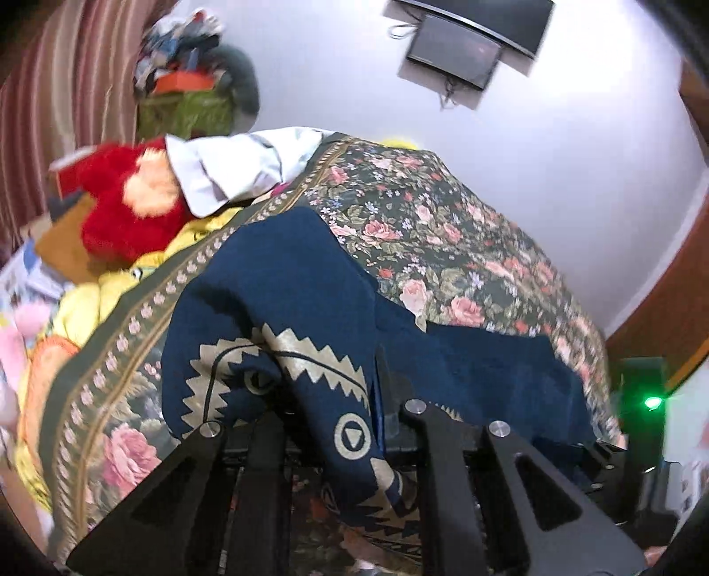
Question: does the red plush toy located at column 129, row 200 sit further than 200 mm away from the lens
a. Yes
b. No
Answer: a.

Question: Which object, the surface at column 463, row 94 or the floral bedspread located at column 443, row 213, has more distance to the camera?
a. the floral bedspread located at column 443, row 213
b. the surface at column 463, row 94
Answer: b.

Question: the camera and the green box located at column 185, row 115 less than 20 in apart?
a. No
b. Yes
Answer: a.

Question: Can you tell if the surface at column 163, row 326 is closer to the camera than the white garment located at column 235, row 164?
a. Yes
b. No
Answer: a.

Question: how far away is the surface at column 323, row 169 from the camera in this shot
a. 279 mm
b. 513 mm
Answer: b.

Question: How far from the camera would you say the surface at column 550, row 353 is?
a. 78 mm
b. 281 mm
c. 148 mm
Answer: b.

